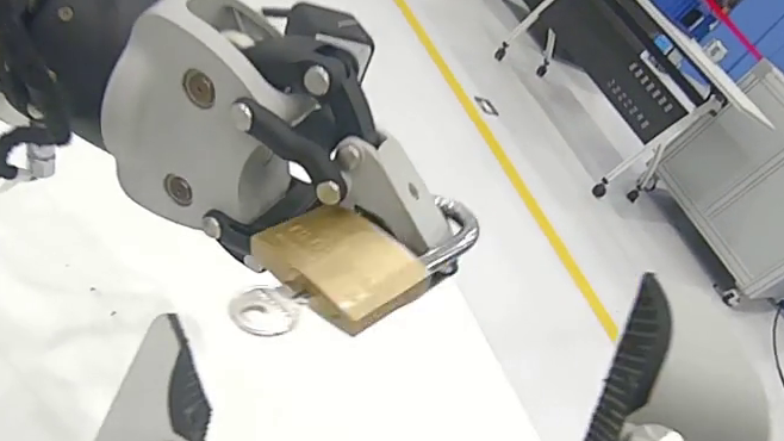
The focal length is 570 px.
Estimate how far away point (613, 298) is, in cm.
241.4
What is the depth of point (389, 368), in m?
0.494
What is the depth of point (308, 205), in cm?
20.2
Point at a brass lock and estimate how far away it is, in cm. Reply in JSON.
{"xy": [349, 267], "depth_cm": 17.4}
